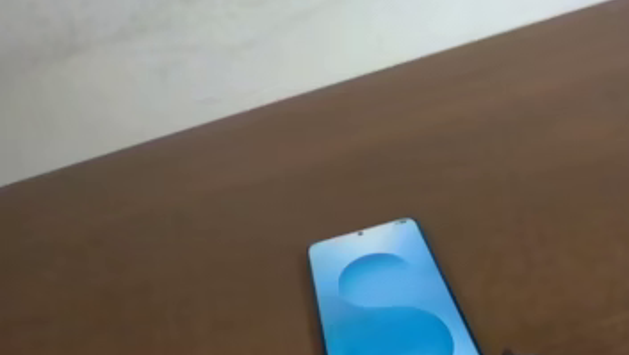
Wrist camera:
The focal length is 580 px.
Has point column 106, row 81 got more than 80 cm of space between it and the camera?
No.
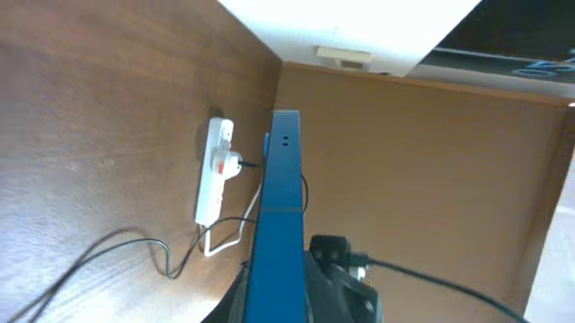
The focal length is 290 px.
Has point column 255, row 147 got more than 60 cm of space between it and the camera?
Yes.
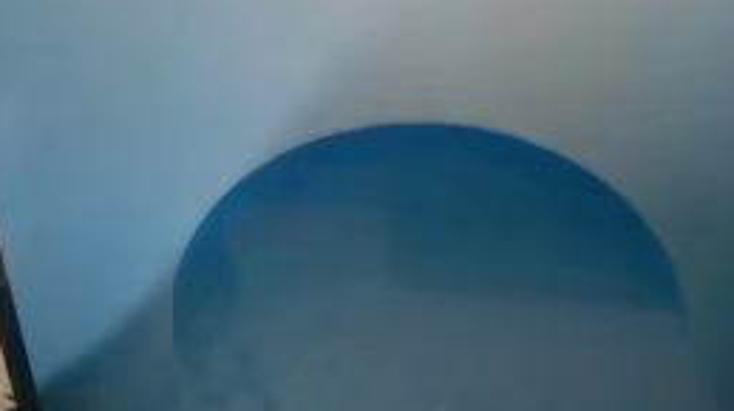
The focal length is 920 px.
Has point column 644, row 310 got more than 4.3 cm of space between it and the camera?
Yes.
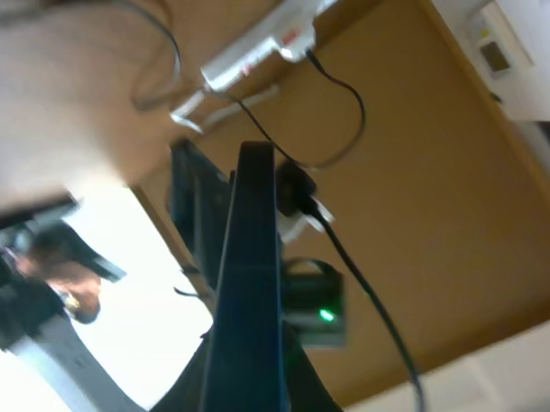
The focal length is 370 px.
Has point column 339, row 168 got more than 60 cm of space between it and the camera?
Yes.
